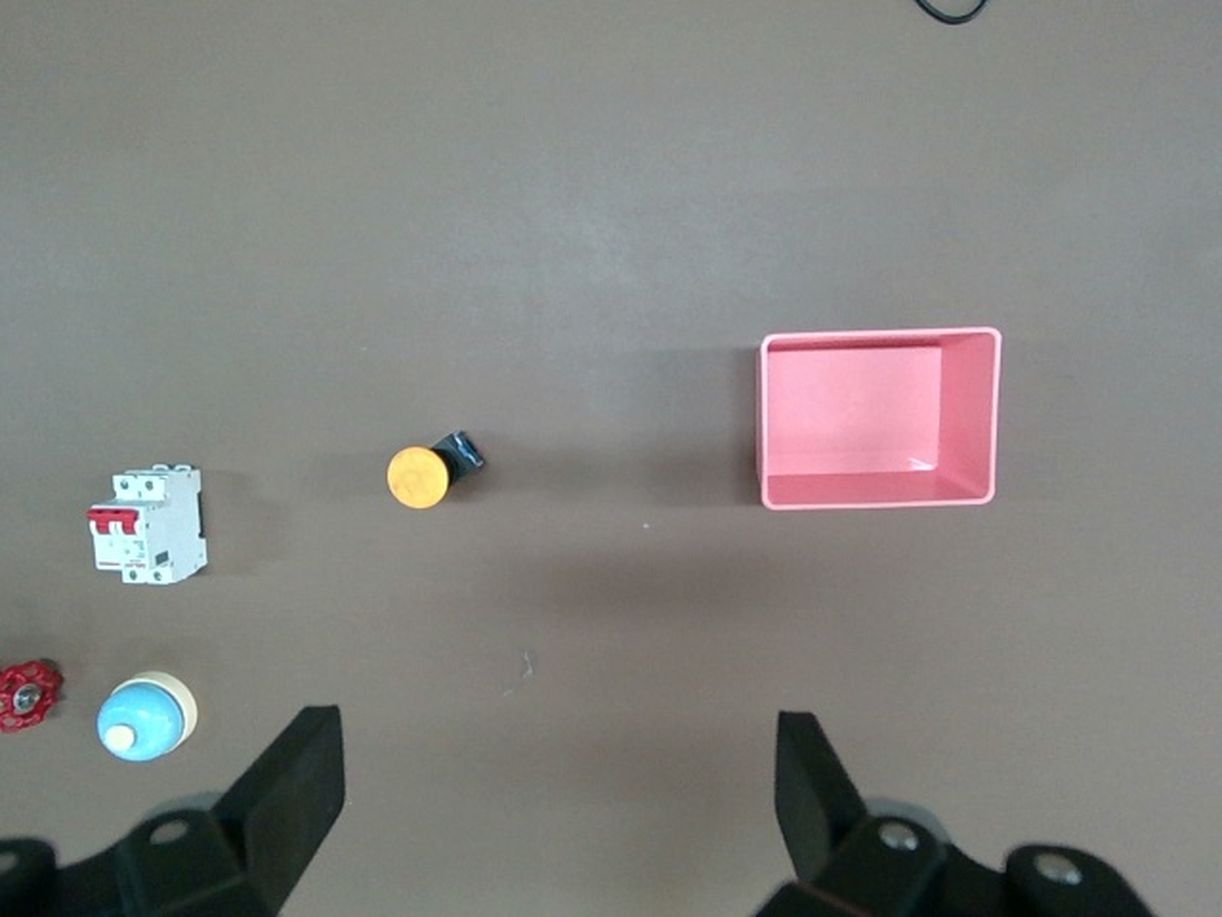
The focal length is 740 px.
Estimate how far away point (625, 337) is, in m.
0.517
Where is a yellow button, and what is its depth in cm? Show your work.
Position in the image: (417, 476)
Endpoints: (418, 447), (418, 507)
Apparent size = 507 - 447 = 60 px
Physical size ≈ 3.7 cm
Distance = focal length × physical size / apparent size = 740 × 3.7 / 60 = 45.6 cm
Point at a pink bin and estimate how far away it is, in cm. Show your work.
Position in the image: (875, 419)
Endpoints: (759, 422), (996, 415)
Apparent size = √((996 - 759)² + (422 - 415)²) = 237 px
Physical size ≈ 15.0 cm
Distance = focal length × physical size / apparent size = 740 × 15.0 / 237 = 46.8 cm
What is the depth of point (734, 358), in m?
0.516
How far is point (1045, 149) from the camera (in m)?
0.487
